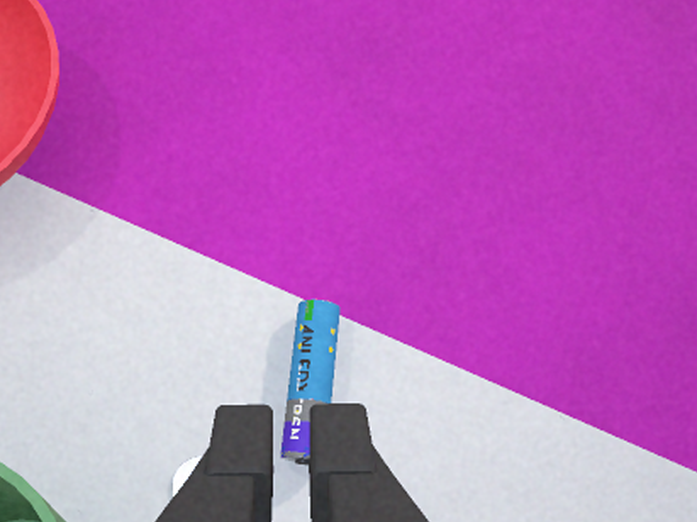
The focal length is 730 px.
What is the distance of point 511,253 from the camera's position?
13.69 inches

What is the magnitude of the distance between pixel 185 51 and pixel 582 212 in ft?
0.70

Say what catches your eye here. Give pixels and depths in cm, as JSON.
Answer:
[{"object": "battery", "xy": [309, 373], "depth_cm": 29.7}]

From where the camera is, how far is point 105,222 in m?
0.33

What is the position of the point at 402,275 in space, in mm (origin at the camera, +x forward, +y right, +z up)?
(337, 25, -7)

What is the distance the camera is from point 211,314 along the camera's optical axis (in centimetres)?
32.0

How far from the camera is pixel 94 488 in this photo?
0.29 meters

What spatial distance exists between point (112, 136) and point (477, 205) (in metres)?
0.18

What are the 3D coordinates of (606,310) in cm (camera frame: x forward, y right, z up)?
(34.2, 11.9, -2.3)

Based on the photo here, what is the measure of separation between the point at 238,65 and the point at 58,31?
93 mm

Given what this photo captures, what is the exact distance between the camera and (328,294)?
33.0 cm

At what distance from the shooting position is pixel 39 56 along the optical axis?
331 mm

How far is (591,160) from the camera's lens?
37.2 cm

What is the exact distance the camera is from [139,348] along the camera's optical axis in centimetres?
31.1
